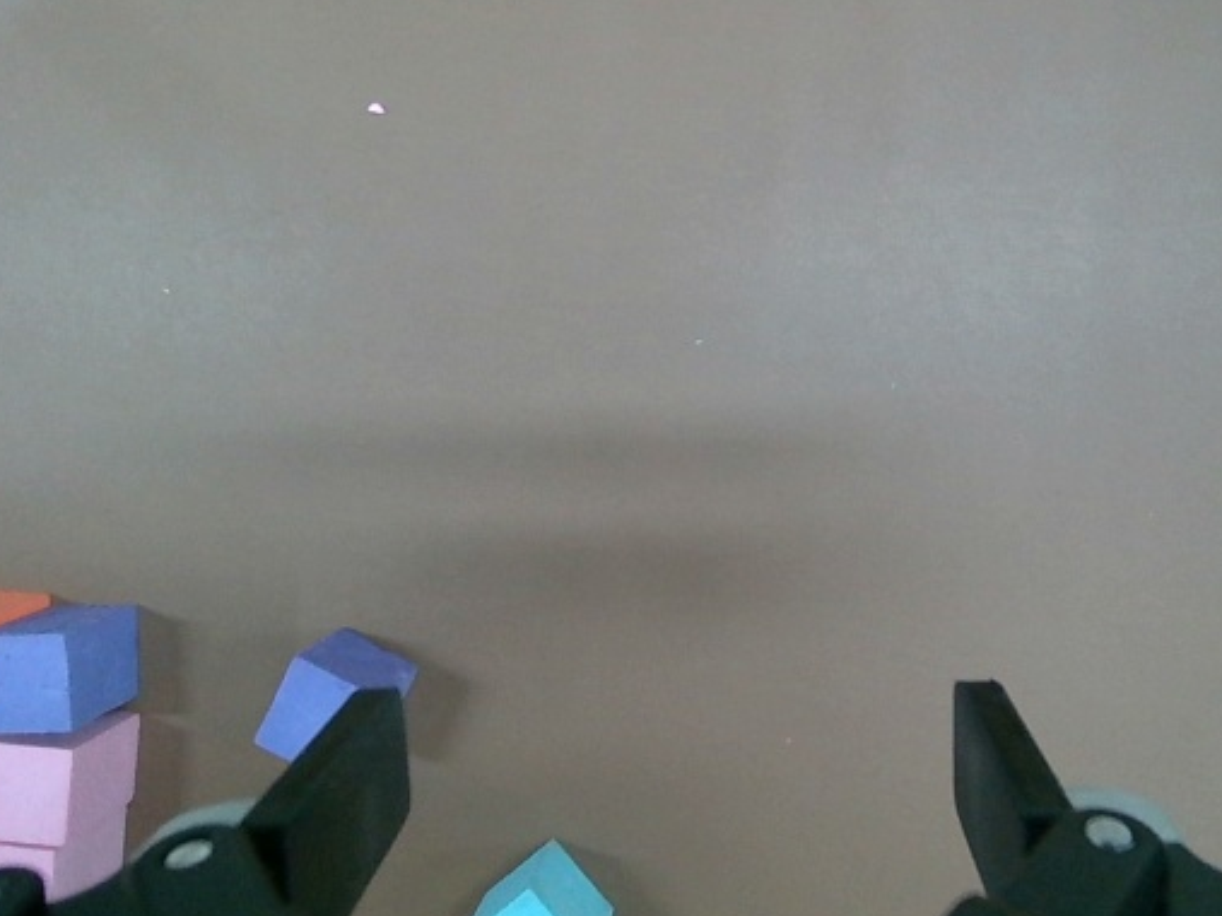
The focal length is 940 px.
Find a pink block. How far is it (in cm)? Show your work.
Position in the image: (44, 791)
Endpoints: (45, 738), (65, 842)
Span in pixels = sqrt((65 - 45)**2 + (842 - 738)**2) = 106 px
Physical span ~ 6.5 cm
Depth = focal length * physical span / span in pixels = 940 * 6.5 / 106 = 57.6 cm
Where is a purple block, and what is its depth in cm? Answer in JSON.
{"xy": [343, 664], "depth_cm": 56.8}
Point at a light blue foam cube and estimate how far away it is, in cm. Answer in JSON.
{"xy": [548, 895], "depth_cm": 55.6}
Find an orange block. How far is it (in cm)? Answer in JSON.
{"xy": [10, 606], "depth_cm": 60.8}
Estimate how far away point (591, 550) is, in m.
0.59
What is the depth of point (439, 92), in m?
0.60
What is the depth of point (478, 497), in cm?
59.9
